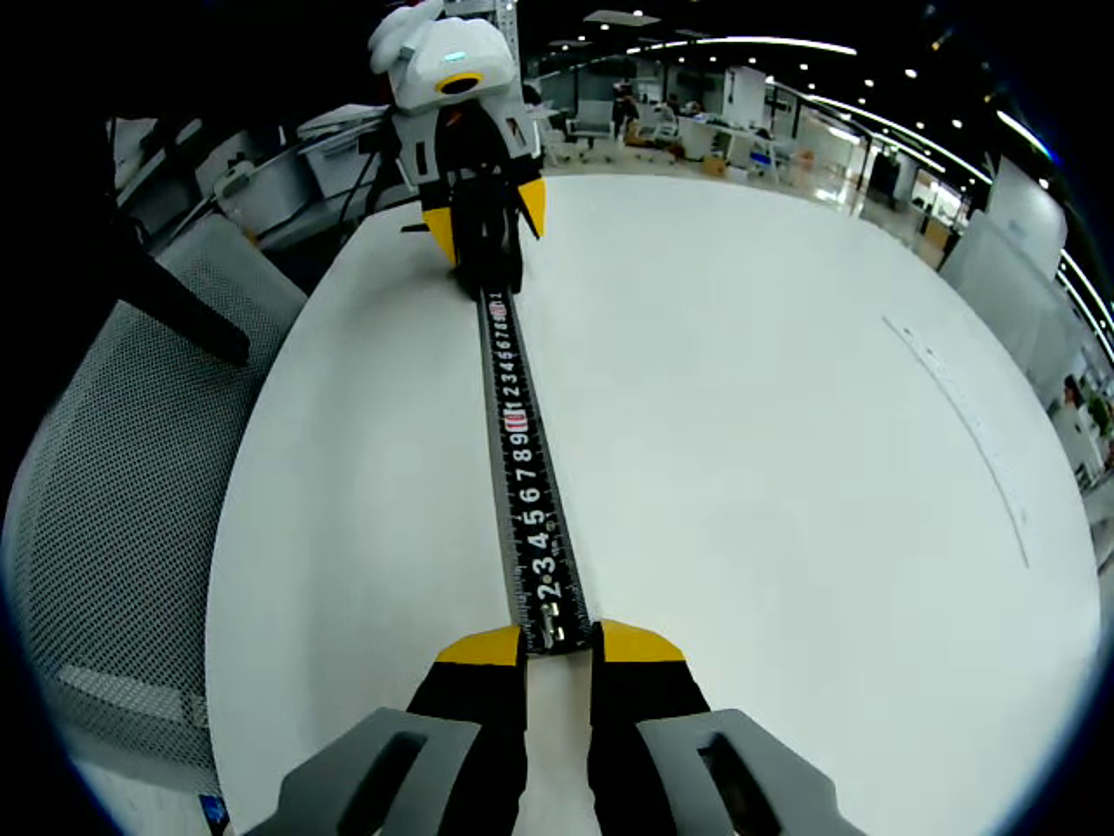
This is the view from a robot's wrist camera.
In reality, the black tape measure at 547,596 is 25 millimetres wide.
In camera coordinates, the black tape measure at 547,596 has a depth of 121 millimetres.
